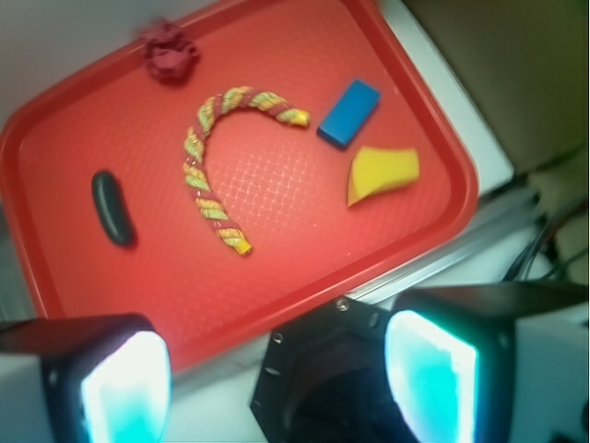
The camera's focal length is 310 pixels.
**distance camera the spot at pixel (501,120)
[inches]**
Approximately 10.5in

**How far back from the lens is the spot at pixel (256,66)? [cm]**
Approximately 29.2cm

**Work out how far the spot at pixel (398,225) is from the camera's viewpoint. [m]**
Approximately 0.270m

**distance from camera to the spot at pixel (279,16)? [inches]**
Approximately 11.7in

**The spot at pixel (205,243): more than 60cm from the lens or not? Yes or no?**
No

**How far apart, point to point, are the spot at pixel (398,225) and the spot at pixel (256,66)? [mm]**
Approximately 203mm

